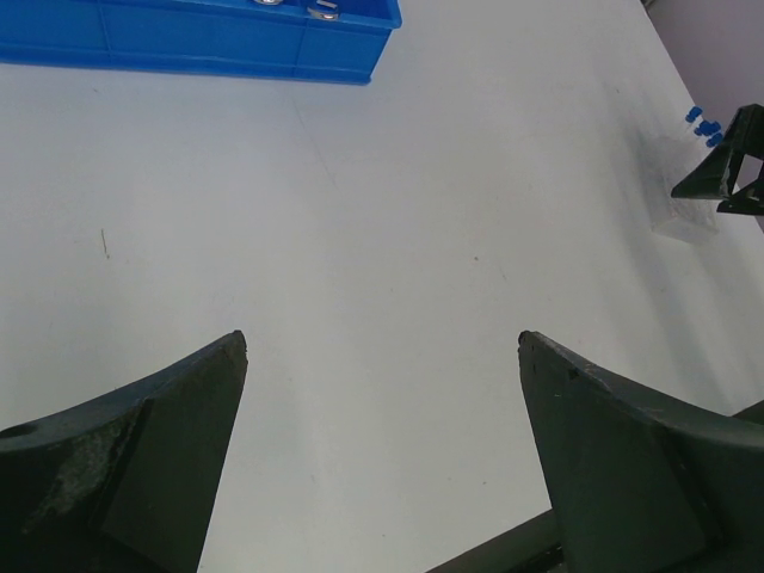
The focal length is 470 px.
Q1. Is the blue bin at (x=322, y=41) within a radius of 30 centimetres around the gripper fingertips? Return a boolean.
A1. false

